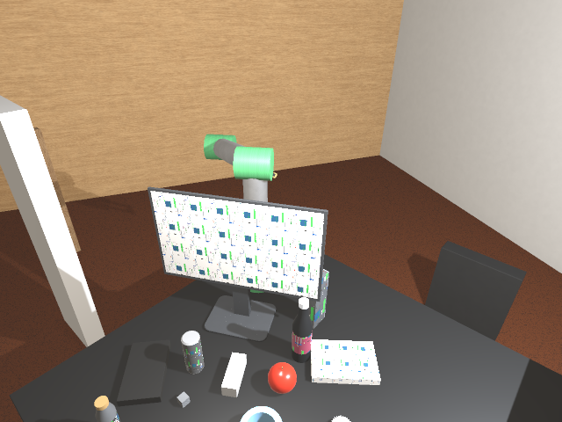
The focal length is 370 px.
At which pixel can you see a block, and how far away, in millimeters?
(234,374), 1065 millimeters

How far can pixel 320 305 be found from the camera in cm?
124.0

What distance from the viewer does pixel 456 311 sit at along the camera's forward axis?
247.6 cm

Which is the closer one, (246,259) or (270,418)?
(270,418)

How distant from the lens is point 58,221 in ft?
6.13

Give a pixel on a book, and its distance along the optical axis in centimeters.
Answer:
[344, 362], 112.1 centimeters

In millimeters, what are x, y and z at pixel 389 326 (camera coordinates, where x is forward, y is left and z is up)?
(1273, -372, -396)

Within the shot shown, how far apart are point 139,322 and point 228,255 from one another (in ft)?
1.39

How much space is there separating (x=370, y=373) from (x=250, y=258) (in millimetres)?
487

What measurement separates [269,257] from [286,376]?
0.34m

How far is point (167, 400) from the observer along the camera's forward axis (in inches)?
40.89

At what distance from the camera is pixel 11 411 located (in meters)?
1.97

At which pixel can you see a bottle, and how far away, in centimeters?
(105,411), 88.7 centimeters

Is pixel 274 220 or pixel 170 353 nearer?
pixel 274 220

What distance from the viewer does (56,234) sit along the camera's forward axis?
1.88 metres

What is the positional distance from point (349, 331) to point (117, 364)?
2.435 feet

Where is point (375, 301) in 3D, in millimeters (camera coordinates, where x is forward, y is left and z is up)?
(1375, -350, -333)

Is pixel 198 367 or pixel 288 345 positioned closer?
pixel 198 367

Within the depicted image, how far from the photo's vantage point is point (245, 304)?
1266 mm

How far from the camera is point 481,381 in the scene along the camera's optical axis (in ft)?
3.60
